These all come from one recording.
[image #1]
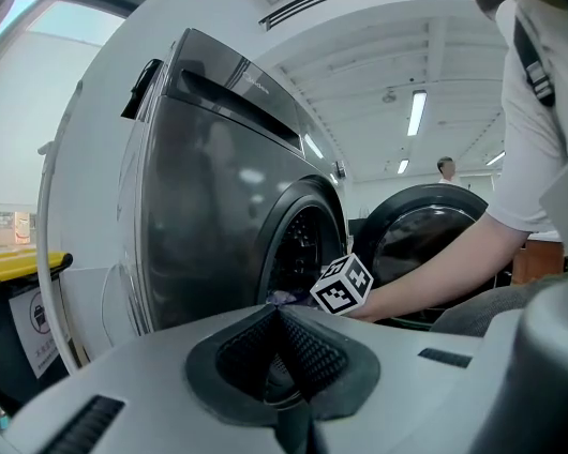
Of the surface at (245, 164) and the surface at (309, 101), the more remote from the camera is the surface at (309, 101).
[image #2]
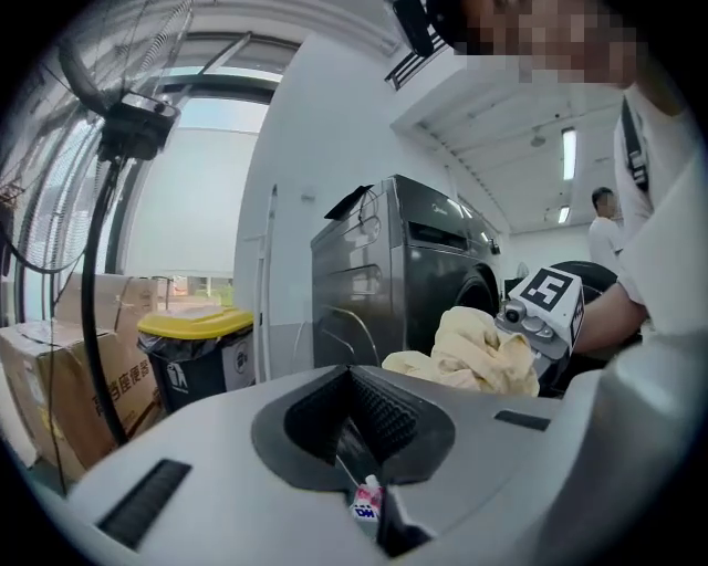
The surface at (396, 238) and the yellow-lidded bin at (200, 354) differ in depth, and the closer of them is the surface at (396, 238).
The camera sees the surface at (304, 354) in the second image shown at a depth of 0.66 m.
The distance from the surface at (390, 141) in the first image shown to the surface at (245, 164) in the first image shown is 4.19 m.
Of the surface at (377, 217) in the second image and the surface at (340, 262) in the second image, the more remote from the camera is the surface at (340, 262) in the second image.
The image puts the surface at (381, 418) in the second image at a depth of 0.07 m.
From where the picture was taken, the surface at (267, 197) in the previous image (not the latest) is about 0.17 m away.
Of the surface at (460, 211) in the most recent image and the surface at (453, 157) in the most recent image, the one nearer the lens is the surface at (460, 211) in the most recent image.
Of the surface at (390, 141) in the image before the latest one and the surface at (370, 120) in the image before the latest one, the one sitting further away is the surface at (390, 141) in the image before the latest one.
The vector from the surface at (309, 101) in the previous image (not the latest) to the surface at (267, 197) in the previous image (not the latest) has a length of 2.75 m.
